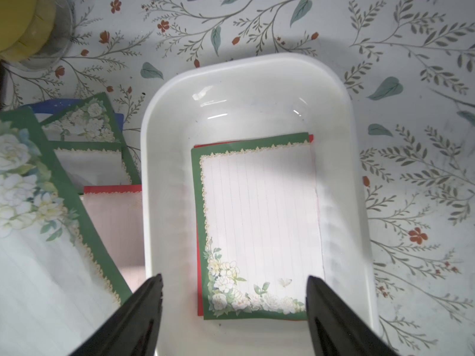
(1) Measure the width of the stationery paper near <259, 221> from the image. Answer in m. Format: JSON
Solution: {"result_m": 0.13}
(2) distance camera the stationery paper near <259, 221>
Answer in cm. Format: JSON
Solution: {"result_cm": 21}
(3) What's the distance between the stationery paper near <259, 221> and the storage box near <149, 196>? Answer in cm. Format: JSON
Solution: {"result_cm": 11}
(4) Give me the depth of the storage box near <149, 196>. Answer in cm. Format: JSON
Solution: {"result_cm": 17}
